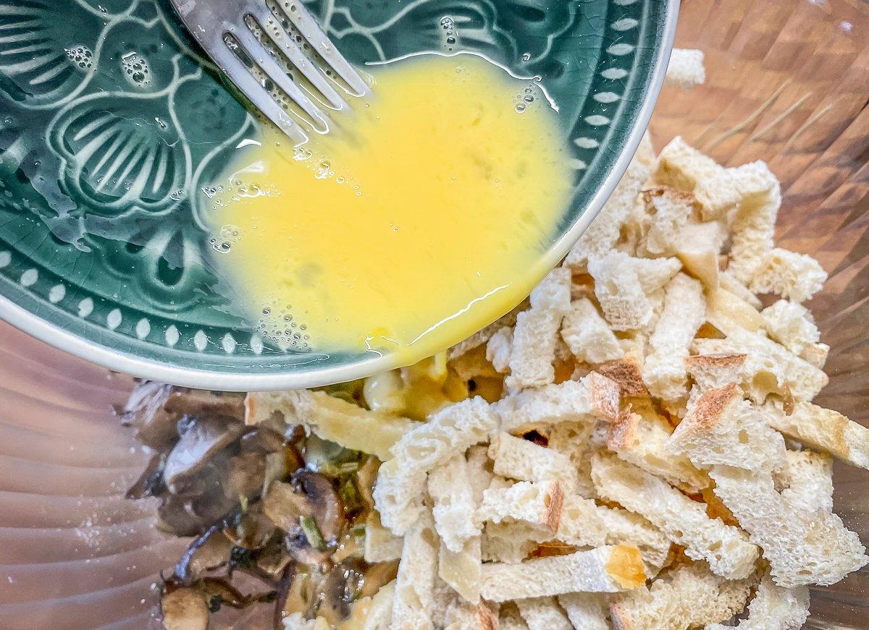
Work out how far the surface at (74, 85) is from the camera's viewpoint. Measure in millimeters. 231 millimetres
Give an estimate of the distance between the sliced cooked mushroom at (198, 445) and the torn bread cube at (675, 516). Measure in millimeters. 134 millimetres
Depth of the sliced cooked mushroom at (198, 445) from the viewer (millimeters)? 274 millimetres
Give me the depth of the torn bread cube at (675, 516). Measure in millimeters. 246 millimetres
